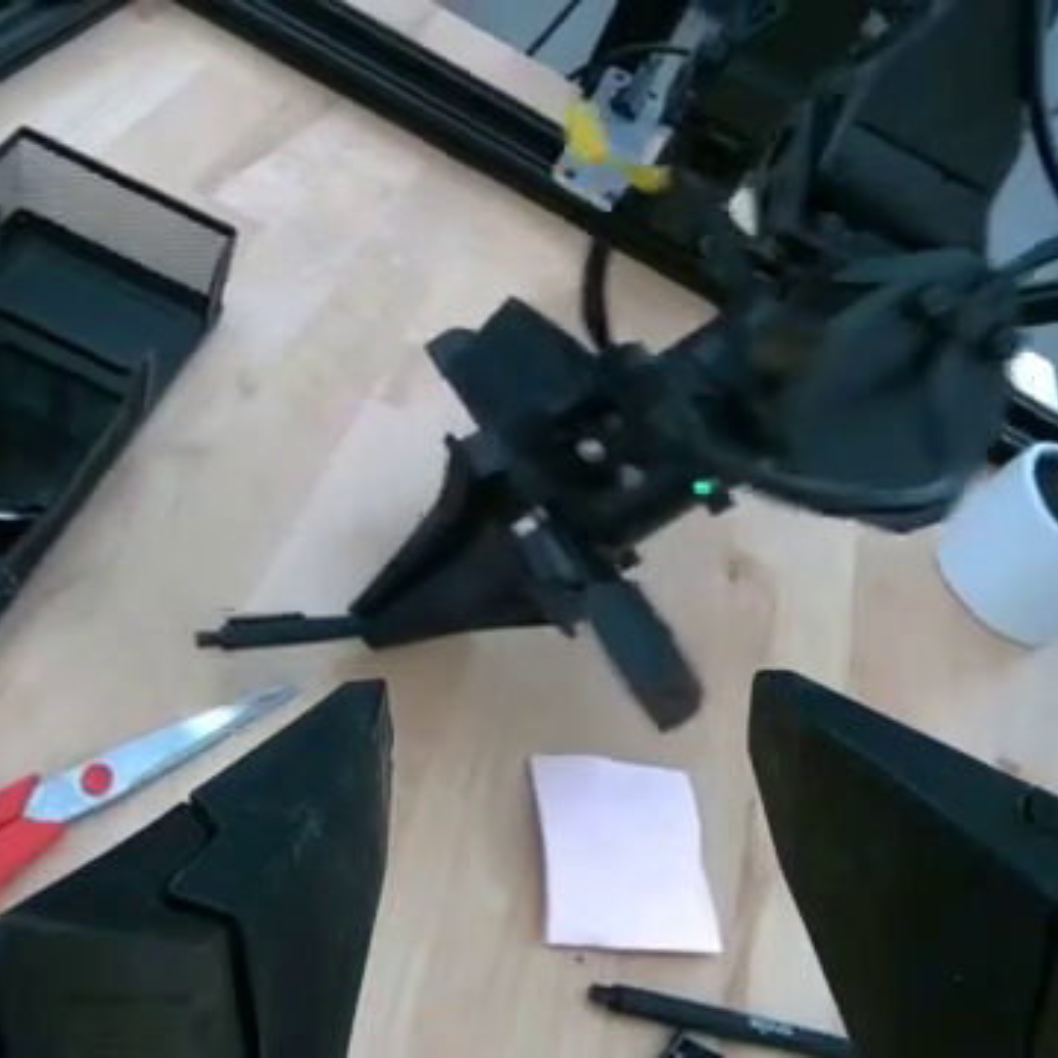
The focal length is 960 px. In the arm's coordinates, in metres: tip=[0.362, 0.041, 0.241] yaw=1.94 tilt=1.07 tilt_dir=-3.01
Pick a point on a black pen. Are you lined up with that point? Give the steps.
Black pen: pixel (630, 1000)
Spot straight below the gripper: below the picture
Gap right in the picture ≈ 0.149 m
Gap up in the picture ≈ 0.029 m
Picture right, in the arm's axes = (cos(yaw), sin(yaw)) = (cos(1.94), sin(1.94)) = (-0.361, 0.933)
Picture up, in the arm's axes = (-sin(yaw), cos(yaw)) = (-0.933, -0.361)
Move = gap right * picture right + gap up * picture up = 0.149 * (-0.361, 0.933) + 0.029 * (-0.933, -0.361) = (-0.081, 0.129) m
Goal = tip + move = (0.362, 0.041) + (-0.081, 0.129) = (0.281, 0.170) m
Length of the move = sqrt((-0.081)^2 + 0.129^2) = 0.152 m
Lined up (within 0.02 m)? 0.152 >= 0.02, so no
